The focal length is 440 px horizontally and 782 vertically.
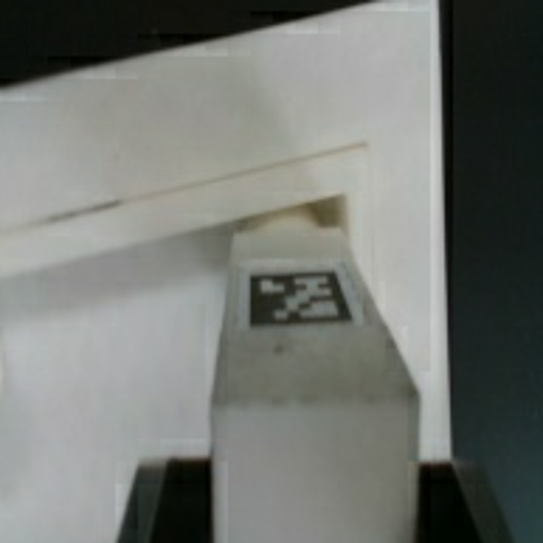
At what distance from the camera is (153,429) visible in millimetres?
161

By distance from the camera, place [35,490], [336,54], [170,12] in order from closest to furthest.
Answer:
[336,54]
[170,12]
[35,490]

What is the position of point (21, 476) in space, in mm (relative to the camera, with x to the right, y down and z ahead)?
(-90, 42, 163)

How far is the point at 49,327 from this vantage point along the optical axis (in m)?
0.154

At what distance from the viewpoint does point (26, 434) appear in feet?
0.526

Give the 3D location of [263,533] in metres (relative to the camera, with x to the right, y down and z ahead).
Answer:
(-0.001, 0.021, 0.065)

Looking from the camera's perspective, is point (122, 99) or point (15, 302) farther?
point (15, 302)

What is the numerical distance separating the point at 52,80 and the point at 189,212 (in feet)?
0.132

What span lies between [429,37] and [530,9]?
5.2 cm

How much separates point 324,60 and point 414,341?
0.174ft

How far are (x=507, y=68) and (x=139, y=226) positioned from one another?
0.121m

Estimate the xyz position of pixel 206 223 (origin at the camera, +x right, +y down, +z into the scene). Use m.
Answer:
(-0.018, -0.008, 0.124)

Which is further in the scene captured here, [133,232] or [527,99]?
[527,99]

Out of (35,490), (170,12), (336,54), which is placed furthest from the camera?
(35,490)

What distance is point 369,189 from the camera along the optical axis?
12.3 centimetres

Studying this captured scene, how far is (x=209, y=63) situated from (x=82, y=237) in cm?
4.4

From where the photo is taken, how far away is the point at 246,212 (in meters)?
0.123

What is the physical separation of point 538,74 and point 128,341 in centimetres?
14.8

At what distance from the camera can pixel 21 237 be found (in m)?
0.123

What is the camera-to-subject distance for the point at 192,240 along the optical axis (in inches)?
5.94

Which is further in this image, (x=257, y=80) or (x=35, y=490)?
(x=35, y=490)

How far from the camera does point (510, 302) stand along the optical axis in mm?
159

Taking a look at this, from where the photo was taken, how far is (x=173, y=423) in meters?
0.161
